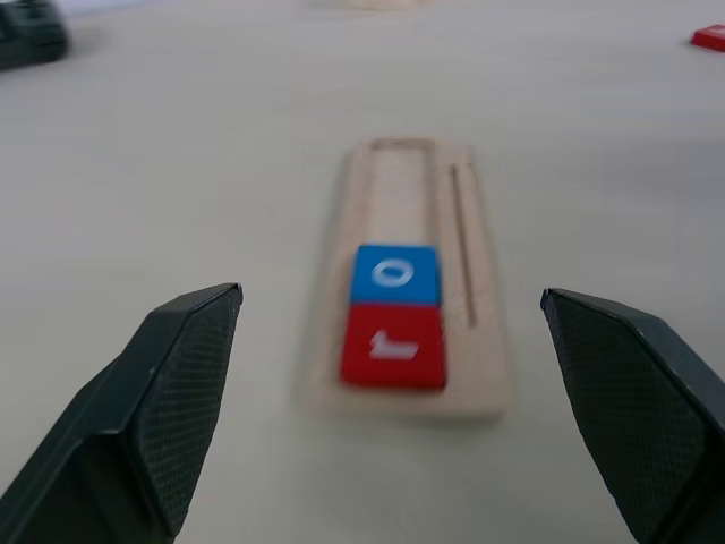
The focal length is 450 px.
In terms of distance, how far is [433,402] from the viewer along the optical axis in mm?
143

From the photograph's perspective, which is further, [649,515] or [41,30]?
[41,30]

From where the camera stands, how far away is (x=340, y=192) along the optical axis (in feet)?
0.803

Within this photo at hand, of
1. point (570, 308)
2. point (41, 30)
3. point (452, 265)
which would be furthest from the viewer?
point (41, 30)

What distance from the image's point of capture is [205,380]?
0.255ft

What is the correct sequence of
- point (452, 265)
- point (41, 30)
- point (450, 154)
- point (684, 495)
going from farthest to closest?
point (41, 30), point (450, 154), point (452, 265), point (684, 495)

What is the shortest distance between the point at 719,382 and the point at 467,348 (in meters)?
0.097

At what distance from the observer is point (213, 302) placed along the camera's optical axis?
0.085 metres

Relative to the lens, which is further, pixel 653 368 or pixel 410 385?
pixel 410 385

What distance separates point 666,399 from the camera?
6.2cm

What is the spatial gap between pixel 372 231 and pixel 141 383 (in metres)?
0.163

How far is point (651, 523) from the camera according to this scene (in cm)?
6.5

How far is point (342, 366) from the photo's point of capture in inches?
5.83

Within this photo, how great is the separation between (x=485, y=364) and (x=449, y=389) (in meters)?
0.016

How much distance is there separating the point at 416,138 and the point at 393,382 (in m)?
0.187

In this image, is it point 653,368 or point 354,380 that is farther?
point 354,380

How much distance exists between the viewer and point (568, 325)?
93 mm

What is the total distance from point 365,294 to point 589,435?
3.93 inches

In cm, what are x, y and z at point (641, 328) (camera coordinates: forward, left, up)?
(7.1, -4.5, -0.9)

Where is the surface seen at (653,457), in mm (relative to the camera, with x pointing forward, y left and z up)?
(65, -43, -27)

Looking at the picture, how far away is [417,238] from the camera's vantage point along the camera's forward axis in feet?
0.686

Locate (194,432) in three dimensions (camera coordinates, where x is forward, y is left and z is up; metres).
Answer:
(0.073, 0.028, -0.026)

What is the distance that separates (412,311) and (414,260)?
2.9 centimetres
